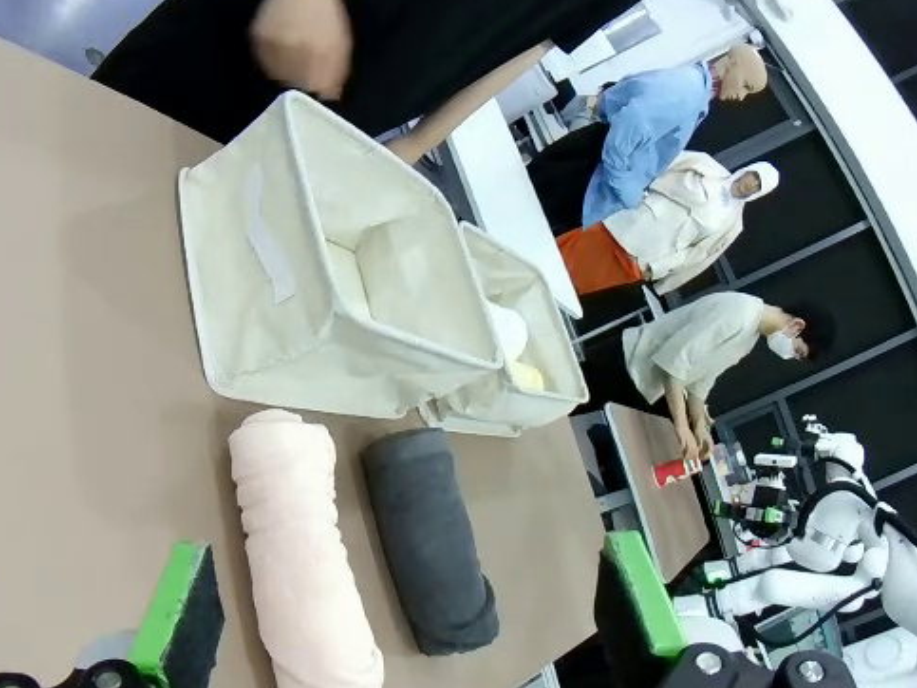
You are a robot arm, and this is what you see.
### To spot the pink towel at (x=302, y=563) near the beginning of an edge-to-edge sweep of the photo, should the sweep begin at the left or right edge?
left

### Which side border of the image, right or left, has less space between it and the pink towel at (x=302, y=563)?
left

